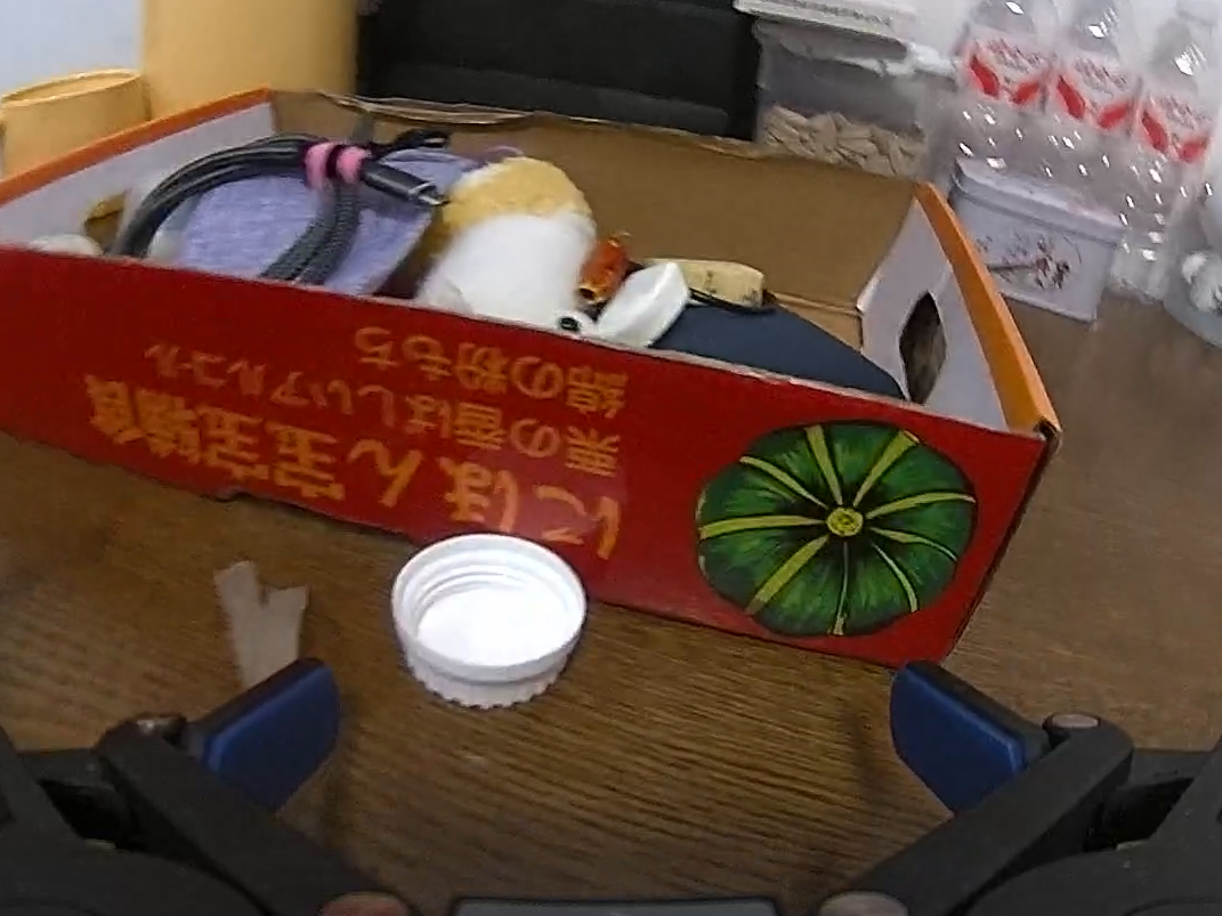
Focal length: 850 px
If the tin located at x=1033, y=237 were pushed directly away from the centre of the photo, which way would it move in the image, right or left? -> right
Dragging the tin located at x=1033, y=237 to the right in the image: away from the centre or toward the centre? -> away from the centre
